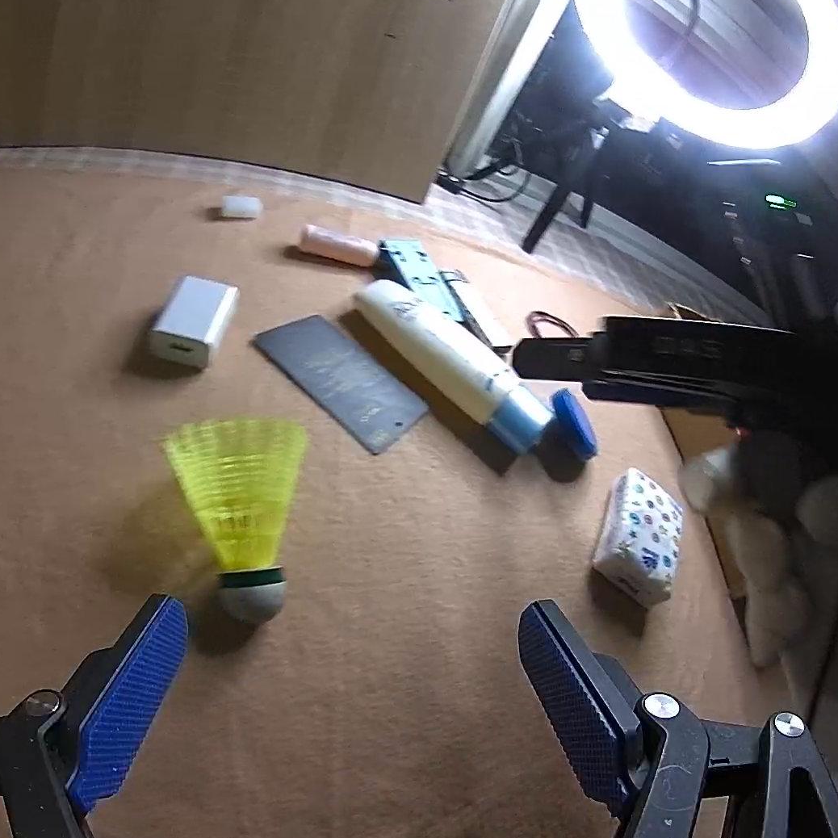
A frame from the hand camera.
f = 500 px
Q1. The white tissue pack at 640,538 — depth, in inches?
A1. 10.0 inches.

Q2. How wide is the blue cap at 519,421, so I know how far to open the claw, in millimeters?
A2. 30 millimeters.

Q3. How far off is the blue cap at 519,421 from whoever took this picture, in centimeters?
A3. 27.3 centimeters.

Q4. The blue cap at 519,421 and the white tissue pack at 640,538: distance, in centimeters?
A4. 10.1 centimeters.

